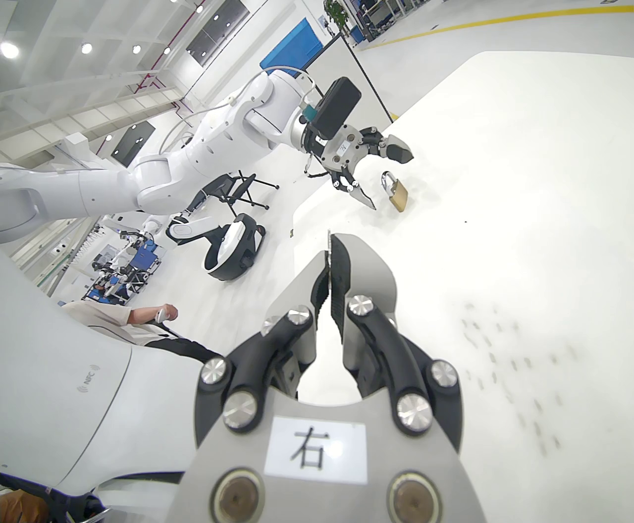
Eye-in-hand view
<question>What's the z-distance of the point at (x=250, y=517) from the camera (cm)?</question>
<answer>The camera is 4.3cm from the point at (x=250, y=517).</answer>
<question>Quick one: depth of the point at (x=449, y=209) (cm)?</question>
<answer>I'd say 31.0cm.</answer>
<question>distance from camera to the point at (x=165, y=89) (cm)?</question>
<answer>543.0cm or so.</answer>
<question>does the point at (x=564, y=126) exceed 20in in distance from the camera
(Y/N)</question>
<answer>N</answer>
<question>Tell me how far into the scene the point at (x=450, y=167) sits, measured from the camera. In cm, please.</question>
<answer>35.3cm from the camera.</answer>
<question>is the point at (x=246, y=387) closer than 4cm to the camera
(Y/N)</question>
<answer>N</answer>
